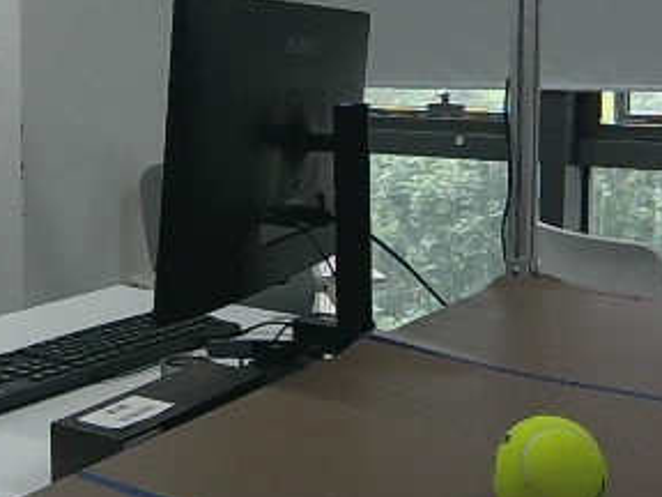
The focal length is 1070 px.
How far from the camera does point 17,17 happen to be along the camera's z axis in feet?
7.441

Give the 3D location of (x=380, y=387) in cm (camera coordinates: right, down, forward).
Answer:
(4.2, 11.9, 93.7)

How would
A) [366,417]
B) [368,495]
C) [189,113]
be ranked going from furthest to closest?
[189,113]
[366,417]
[368,495]

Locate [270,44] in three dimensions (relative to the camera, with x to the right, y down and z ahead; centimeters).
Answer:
(-6.4, -21.5, 111.5)

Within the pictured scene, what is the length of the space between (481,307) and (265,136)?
31.7 centimetres

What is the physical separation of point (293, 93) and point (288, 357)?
303mm

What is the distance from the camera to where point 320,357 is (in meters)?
1.254

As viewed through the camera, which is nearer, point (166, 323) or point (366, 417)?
point (366, 417)

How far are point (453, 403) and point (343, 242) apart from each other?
13.35 inches

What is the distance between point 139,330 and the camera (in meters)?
1.436

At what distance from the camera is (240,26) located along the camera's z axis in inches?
40.98

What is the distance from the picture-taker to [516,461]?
0.661 meters

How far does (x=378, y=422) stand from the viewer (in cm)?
85.4

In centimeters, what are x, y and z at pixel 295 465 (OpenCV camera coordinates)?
(-2.6, 15.1, 76.6)

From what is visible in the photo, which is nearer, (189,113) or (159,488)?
(159,488)

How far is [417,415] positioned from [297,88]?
0.458 m

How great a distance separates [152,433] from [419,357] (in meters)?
0.262

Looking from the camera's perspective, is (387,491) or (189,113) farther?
(189,113)

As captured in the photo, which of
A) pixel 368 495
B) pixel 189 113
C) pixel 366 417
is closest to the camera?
pixel 368 495

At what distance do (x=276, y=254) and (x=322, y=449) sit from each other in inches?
16.61

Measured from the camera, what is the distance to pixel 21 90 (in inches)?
90.52

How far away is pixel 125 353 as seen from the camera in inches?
52.29

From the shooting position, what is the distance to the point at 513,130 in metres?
1.397
